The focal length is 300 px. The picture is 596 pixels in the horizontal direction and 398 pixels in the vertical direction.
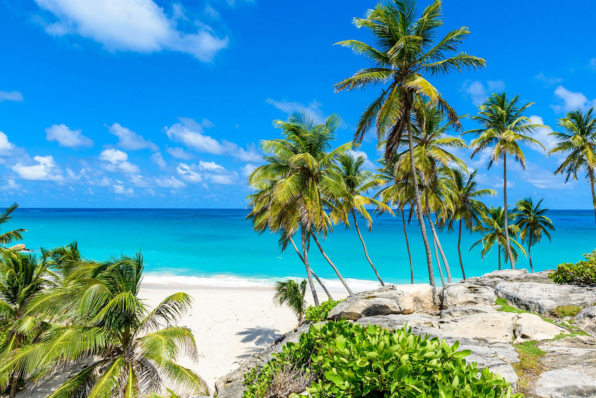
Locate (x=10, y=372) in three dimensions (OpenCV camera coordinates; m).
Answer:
(-6.86, 4.14, 7.13)

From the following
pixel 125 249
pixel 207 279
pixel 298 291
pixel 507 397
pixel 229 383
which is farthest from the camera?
pixel 125 249

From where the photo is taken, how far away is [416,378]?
9.09 feet

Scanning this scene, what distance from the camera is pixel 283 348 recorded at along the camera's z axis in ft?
17.1

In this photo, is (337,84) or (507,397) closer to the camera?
(507,397)

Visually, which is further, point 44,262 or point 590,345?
point 44,262

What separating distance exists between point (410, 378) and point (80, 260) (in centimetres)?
1014

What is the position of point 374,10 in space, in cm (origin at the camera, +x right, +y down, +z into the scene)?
(301, -738, 1173)

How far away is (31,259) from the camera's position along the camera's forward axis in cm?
988

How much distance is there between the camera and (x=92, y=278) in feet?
23.3

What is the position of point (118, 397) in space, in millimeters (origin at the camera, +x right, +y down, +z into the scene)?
(-4155, 4609, 6930)

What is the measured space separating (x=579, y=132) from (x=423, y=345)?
78.9 ft

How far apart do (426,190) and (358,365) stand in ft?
52.3

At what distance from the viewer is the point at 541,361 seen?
4641 mm

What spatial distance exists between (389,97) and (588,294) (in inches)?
352

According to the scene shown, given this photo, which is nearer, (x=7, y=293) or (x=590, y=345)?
(x=590, y=345)

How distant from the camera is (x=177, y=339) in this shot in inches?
307

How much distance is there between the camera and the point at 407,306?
31.2 ft

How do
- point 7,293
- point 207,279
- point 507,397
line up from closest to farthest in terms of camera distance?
point 507,397, point 7,293, point 207,279

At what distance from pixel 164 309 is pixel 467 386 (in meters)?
7.43

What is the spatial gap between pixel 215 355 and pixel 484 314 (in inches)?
417

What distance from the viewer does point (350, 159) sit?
18.5 metres

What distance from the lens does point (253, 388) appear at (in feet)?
16.5
